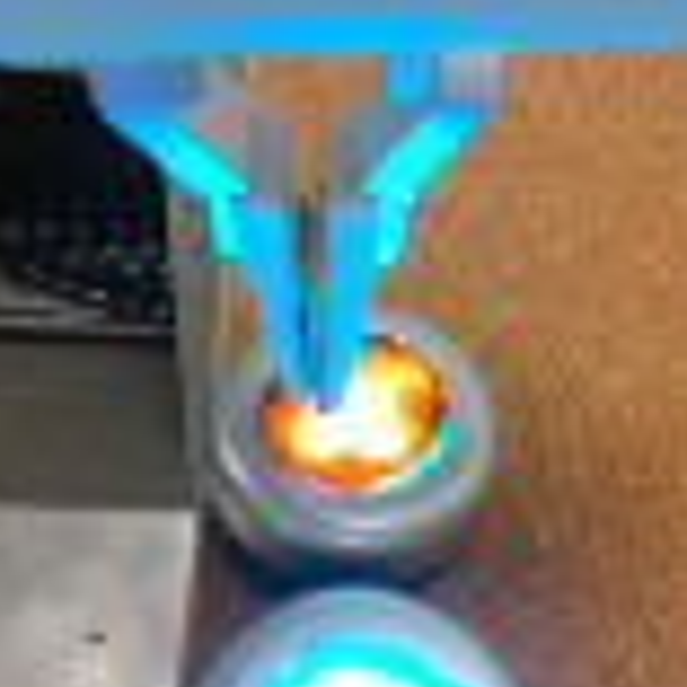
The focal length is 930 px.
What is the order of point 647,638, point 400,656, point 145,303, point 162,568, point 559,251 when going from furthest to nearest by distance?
point 145,303
point 162,568
point 559,251
point 647,638
point 400,656

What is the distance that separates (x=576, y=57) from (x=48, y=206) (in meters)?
1.580

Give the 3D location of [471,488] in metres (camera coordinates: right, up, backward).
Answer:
(0.027, -0.031, -0.199)

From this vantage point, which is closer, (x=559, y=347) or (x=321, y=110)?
(x=559, y=347)

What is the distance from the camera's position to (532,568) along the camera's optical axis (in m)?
0.226

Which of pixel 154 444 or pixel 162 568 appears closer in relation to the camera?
pixel 162 568

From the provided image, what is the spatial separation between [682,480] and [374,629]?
10.8 cm

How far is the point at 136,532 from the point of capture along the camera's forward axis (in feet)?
2.252

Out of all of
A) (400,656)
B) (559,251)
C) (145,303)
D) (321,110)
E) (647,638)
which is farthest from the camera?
(145,303)

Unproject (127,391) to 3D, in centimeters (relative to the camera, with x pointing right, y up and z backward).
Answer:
(-40.8, -9.2, -175.3)

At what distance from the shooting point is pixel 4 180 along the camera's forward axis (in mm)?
1809

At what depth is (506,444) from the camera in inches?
9.73

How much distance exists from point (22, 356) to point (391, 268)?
1.625 metres

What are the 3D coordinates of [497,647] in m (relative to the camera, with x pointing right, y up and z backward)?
(0.036, -0.070, -0.214)

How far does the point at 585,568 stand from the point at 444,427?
0.057 m

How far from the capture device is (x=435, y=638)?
0.176 meters

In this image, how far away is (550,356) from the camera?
26.6 centimetres

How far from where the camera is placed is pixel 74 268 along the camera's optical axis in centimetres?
170.9

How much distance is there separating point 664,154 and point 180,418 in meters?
1.479

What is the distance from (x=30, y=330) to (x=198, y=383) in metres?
0.487

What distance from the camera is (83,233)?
1755 mm

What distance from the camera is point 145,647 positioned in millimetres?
639
